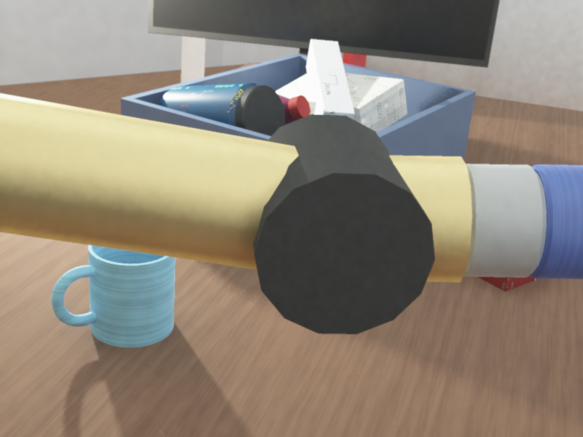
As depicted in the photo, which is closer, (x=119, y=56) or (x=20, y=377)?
(x=20, y=377)

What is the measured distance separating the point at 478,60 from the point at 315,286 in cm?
102.7

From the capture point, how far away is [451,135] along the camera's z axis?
1109 millimetres

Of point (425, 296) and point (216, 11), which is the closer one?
point (425, 296)

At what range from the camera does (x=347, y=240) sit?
0.40 m

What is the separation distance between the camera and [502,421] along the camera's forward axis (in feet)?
2.10

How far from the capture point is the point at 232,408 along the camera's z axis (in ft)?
2.06

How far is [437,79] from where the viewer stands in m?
4.63

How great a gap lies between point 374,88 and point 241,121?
0.24 meters

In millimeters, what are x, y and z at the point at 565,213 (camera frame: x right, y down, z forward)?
(143, -2, 421)

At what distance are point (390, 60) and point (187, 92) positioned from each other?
4.06 m

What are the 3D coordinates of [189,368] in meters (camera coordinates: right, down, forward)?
(-0.086, 0.126, 0.673)

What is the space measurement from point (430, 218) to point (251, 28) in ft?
3.34

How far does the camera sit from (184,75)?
3.88 m

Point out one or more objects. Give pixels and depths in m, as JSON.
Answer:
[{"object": "box", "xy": [329, 79], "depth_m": 1.072}]

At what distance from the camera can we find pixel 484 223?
42.1 cm

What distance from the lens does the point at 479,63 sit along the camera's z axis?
1.35 m

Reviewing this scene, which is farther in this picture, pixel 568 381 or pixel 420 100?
pixel 420 100
